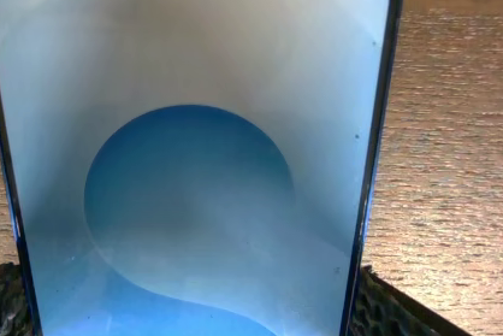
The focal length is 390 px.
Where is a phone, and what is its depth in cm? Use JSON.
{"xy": [187, 60], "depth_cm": 6.8}
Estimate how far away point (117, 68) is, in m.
0.069
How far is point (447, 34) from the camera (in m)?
0.082
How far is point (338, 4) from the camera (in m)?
0.065
